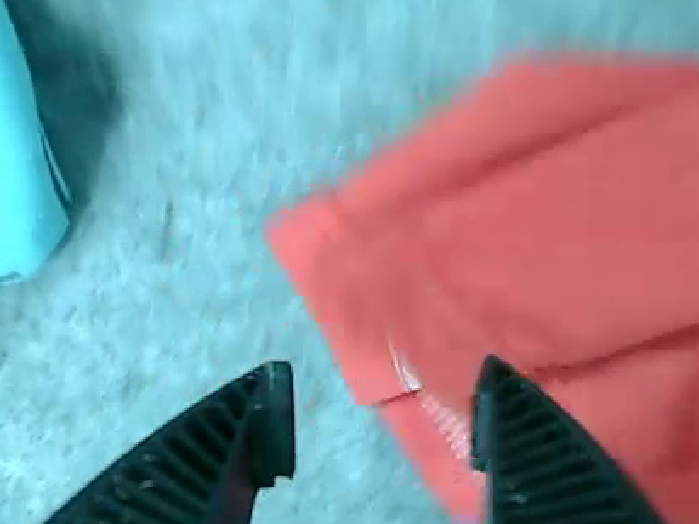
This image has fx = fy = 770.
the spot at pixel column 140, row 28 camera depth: 180 millimeters
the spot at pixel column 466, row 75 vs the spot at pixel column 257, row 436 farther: The spot at pixel column 466, row 75
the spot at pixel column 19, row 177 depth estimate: 163 millimeters
